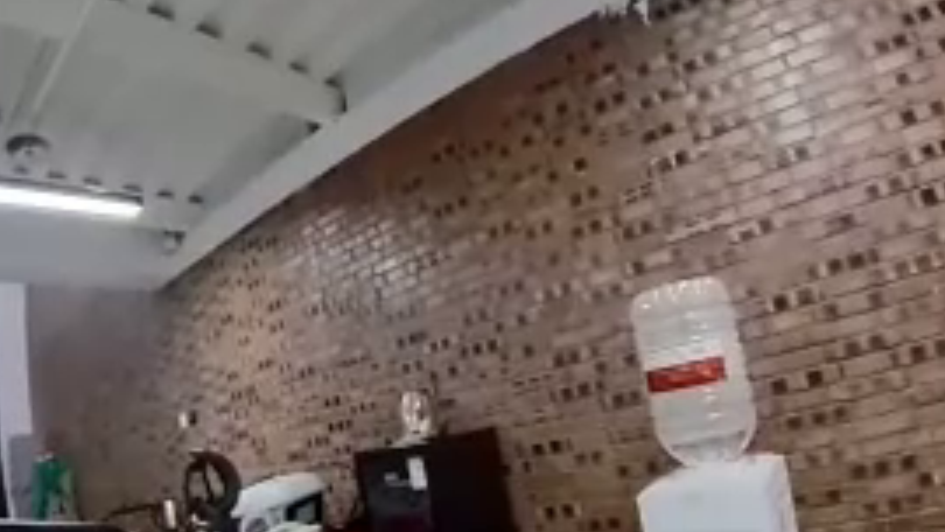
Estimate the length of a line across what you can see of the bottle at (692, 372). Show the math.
True span ≈ 23.4 cm
Edge pixels: (645, 383), (744, 361)
Span in the image = √((744 - 645)² + (383 - 361)²) = 101 px
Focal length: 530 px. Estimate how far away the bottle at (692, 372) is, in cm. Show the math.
Distance from the camera = focal length · true span / span in the image = 530 · 23.4 / 101 = 122.8 cm
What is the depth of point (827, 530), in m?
1.369
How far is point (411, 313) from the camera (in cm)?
224.2
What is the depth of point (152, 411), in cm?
363.5
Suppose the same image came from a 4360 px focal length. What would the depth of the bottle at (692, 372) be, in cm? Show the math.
Distance from the camera = focal length · true span / span in the image = 4360 · 23.4 / 101 = 1010.1 cm
